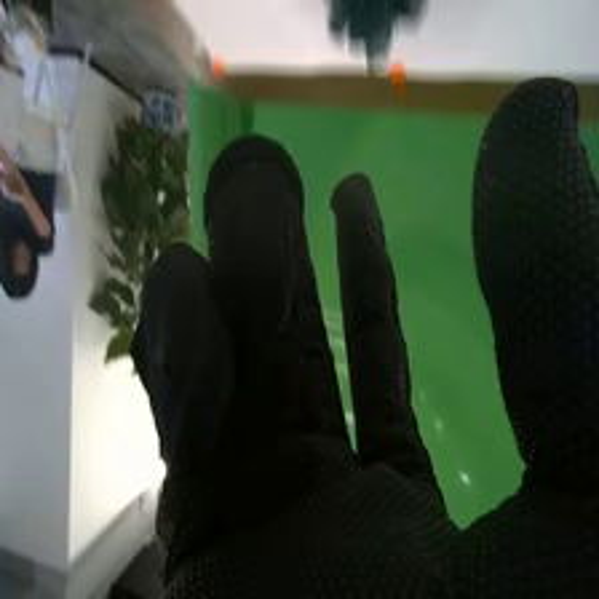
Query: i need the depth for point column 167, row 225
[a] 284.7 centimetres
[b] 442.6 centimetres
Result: a
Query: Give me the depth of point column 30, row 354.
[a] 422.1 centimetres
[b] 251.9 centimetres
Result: b
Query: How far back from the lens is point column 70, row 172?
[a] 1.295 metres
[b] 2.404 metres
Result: b
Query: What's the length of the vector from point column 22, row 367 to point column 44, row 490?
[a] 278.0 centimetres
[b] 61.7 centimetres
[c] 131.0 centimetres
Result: b
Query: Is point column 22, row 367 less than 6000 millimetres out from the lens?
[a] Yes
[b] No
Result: a
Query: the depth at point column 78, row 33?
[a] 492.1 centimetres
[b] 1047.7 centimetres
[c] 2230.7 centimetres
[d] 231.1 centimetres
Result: d
